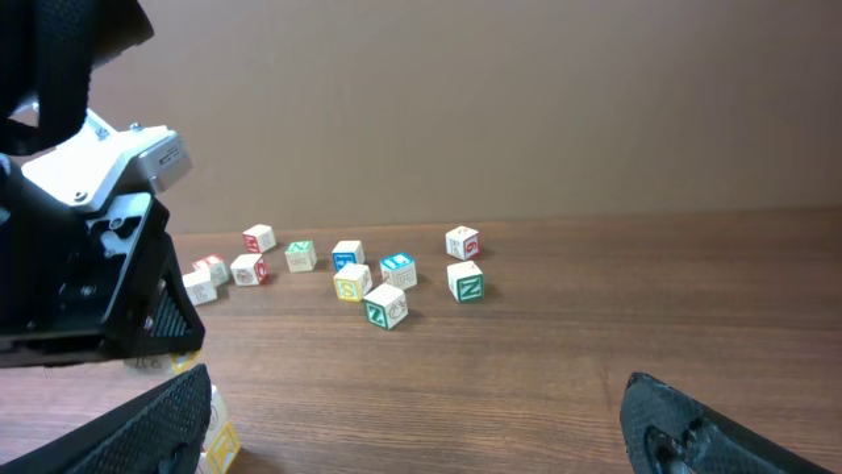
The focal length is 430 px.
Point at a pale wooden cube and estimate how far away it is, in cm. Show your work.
Location: (351, 281)
Endpoints: (334, 282), (371, 282)
Size in pixels = 371 − 334 = 37 px
Actual size ≈ 4.1 cm
Depth = focal length × actual size ÷ size in pixels = 430 × 4.1 ÷ 37 = 47.6 cm
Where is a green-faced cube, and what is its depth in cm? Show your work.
Location: (466, 282)
Endpoints: (463, 262), (469, 301)
Size in pixels = √((469 − 463)² + (301 − 262)²) = 39 px
Actual size ≈ 4.1 cm
Depth = focal length × actual size ÷ size in pixels = 430 × 4.1 ÷ 39 = 45.2 cm
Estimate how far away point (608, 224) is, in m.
0.57
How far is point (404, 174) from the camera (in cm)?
62.6
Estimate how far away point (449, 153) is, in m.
0.60
